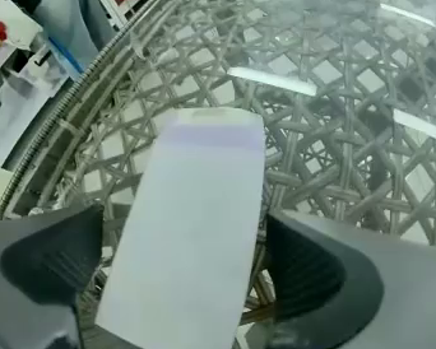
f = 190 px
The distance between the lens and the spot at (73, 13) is 0.405 m.
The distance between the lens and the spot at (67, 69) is 0.592 m.
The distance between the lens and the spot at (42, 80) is 0.818 m.
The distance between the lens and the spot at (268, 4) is 0.192 m.
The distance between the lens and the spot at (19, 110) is 0.873 m.
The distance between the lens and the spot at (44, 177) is 0.184 m.
